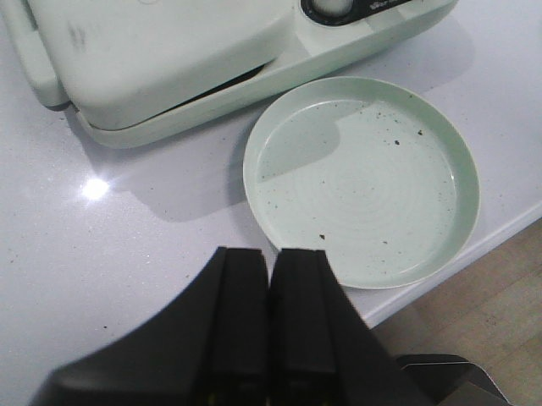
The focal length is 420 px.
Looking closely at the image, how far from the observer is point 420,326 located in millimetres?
1024

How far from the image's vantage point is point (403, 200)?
34.0cm

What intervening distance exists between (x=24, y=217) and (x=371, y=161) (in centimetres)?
27.7

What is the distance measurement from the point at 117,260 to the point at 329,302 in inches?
10.02

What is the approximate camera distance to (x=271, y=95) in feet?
1.12

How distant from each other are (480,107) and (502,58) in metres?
0.07

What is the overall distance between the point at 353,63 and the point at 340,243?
0.18 meters

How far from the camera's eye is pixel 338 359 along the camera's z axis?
7.4 centimetres

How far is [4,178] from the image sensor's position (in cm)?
33.1

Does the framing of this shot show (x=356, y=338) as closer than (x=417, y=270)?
Yes

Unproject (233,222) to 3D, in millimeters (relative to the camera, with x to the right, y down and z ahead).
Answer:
(-30, 28, 327)

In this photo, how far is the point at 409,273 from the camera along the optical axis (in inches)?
12.17

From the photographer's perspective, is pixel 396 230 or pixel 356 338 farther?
pixel 396 230

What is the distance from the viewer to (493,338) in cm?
102.0

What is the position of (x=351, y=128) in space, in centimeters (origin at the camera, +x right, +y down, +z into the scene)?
(7.0, -5.0, 36.6)

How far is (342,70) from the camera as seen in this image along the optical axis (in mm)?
391

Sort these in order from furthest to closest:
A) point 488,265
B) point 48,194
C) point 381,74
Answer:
point 488,265
point 381,74
point 48,194

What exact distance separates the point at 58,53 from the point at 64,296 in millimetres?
164

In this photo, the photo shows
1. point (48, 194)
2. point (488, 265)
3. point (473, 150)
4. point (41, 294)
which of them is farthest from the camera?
point (488, 265)

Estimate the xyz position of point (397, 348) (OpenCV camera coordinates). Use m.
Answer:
(0.299, 0.385, 0.998)

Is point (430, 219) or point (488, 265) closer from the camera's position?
point (430, 219)

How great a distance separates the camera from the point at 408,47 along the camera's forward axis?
1.360ft

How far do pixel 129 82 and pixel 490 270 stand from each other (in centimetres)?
109.9
